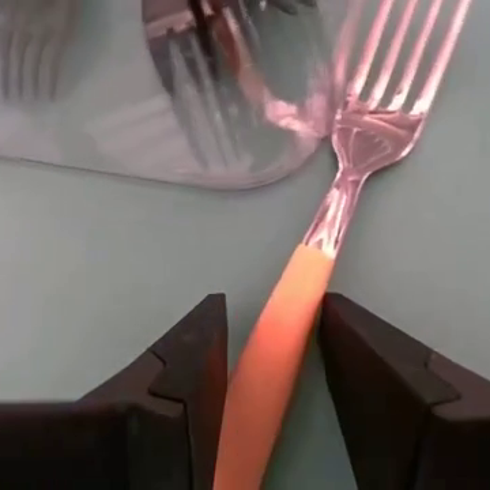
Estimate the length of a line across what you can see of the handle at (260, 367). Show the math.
Actual size ≈ 1.3 cm
Endpoints: (239, 360), (295, 378)
Size in the image = √((295 − 239)² + (378 − 360)²) = 59 px
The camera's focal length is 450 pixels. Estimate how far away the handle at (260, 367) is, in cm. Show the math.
Distance = focal length × actual size / size in the image = 450 × 1.3 / 59 = 9.9 cm
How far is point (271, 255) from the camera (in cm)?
12.0
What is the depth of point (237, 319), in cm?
11.5
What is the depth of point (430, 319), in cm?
10.7
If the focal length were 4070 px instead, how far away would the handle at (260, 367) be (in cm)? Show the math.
Distance = focal length × actual size / size in the image = 4070 × 1.3 / 59 = 89.7 cm
